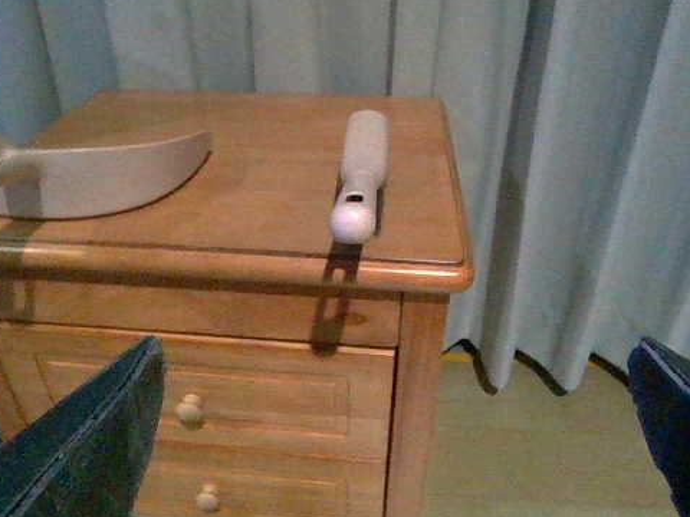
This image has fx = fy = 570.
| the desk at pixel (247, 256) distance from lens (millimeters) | 442 |
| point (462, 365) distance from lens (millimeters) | 1080 |
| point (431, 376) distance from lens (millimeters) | 499 |
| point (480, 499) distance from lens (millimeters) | 844 |
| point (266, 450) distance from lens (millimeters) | 581 |
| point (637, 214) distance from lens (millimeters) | 816 |
